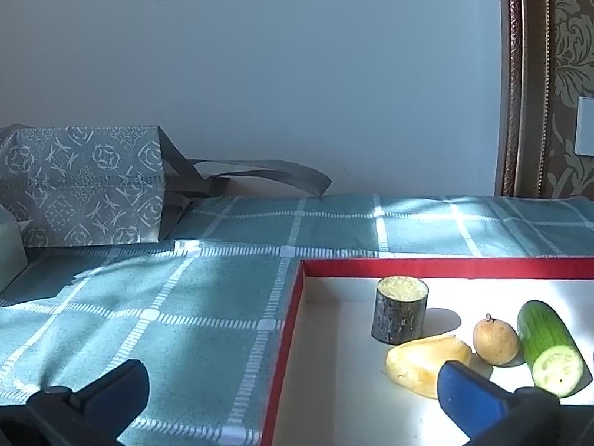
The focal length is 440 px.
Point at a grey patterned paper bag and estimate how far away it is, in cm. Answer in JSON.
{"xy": [79, 186], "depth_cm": 42.2}
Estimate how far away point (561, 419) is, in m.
0.08
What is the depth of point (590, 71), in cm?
50.2
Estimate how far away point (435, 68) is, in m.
0.60
